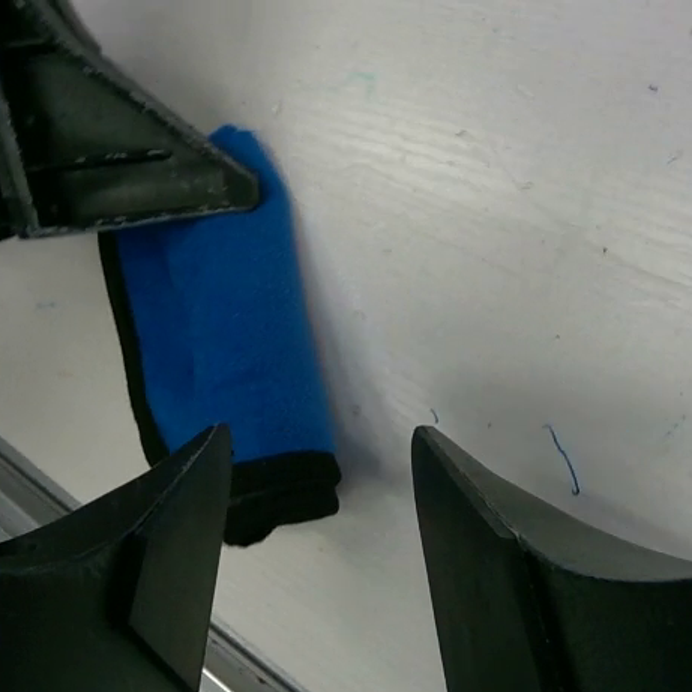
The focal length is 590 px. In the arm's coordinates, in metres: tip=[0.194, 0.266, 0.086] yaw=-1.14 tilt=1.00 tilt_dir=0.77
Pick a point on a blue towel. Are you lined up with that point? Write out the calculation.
Blue towel: at (204, 291)
Where the gripper would land if it went straight down: (415, 425)
Error right in the image ≈ -0.076 m
Error up in the image ≈ 0.052 m
Image right, in the arm's axes = (cos(yaw), sin(yaw)) = (cos(-1.14), sin(-1.14)) = (0.418, -0.909)
Image up, in the arm's axes = (-sin(yaw), cos(yaw)) = (0.909, 0.418)
Move = error right × image right + error up × image up = -0.076 × (0.418, -0.909) + 0.052 × (0.909, 0.418) = (0.015, 0.091) m
Target = tip + move = (0.194, 0.266) + (0.015, 0.091) = (0.209, 0.357) m
Distance to move = √(0.015² + 0.091²) = 0.092 m
Lined up (within 0.02 m)? 0.092 ≥ 0.02, so no
